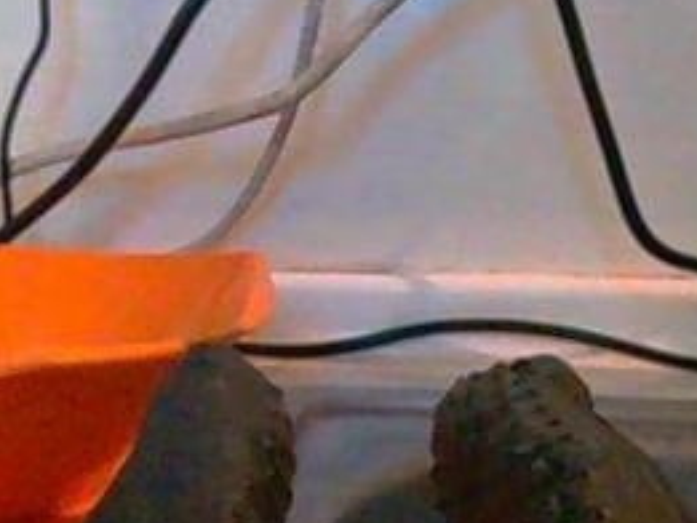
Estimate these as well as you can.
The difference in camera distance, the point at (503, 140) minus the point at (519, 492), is 38.2 centimetres.
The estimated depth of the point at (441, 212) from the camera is 47.5 centimetres.
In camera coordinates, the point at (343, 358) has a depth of 47.1 centimetres.
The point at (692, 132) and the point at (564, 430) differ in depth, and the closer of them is the point at (564, 430).
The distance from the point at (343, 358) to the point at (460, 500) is 37.7 centimetres.
